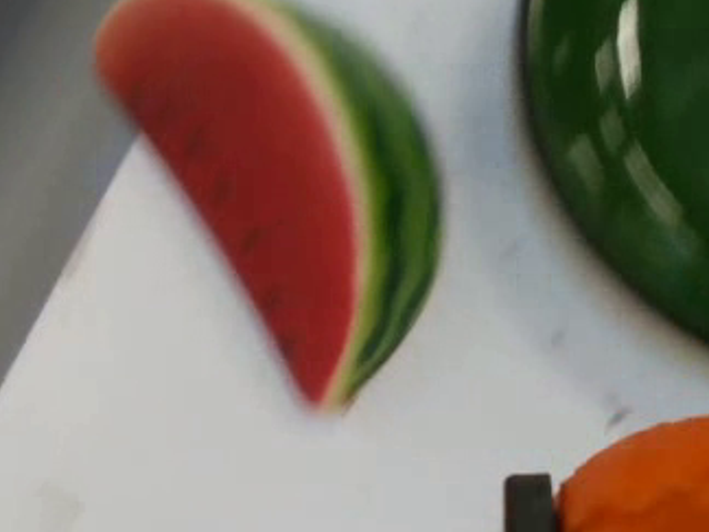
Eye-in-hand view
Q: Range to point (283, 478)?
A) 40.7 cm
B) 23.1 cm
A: A) 40.7 cm
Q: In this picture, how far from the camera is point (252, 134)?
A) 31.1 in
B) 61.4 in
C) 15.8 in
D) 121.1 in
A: C) 15.8 in
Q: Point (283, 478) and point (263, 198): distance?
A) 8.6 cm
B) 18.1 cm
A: A) 8.6 cm
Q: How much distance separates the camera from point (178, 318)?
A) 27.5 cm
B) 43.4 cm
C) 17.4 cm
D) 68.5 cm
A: B) 43.4 cm
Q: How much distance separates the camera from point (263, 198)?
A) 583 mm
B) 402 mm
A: B) 402 mm
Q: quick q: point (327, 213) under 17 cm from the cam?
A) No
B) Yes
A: A) No
